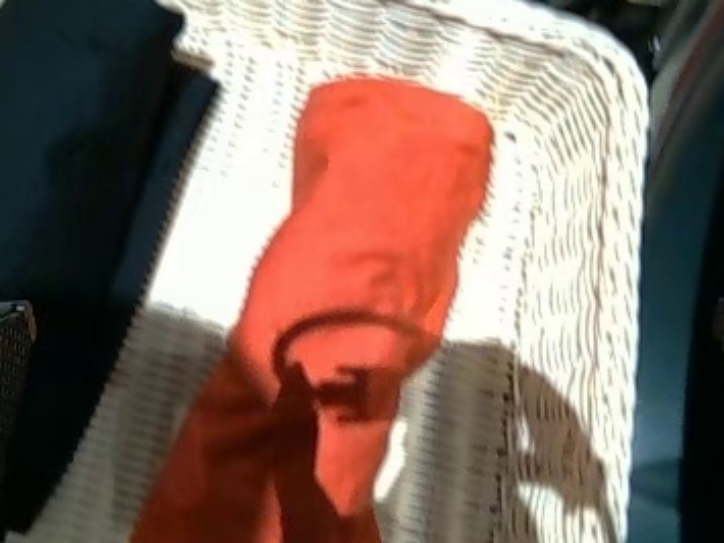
* **red-orange garment position in the image:** 343,315
